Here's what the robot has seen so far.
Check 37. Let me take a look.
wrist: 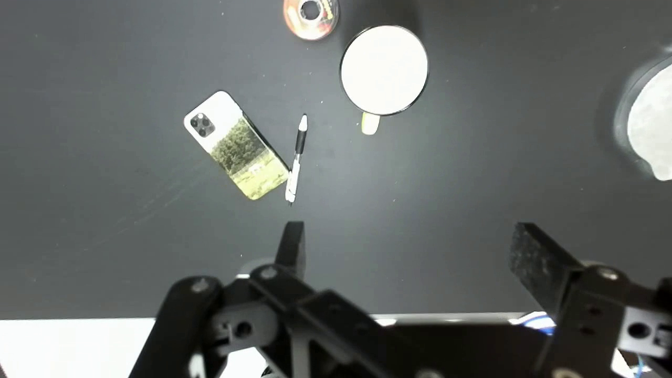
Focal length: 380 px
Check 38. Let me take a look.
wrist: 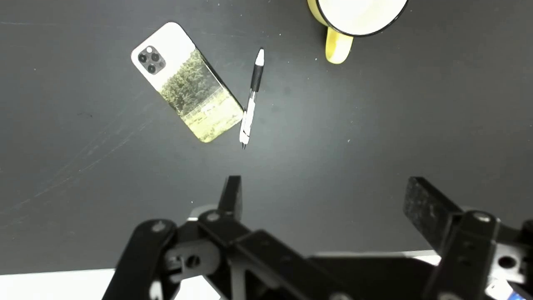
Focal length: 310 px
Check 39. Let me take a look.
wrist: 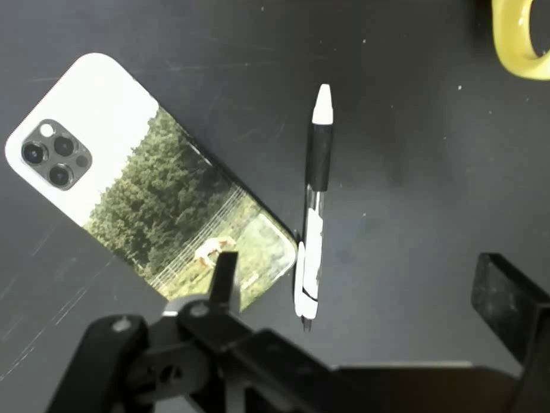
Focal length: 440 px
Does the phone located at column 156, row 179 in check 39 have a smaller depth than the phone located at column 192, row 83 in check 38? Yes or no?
yes

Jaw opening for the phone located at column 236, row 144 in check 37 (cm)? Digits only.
7.5

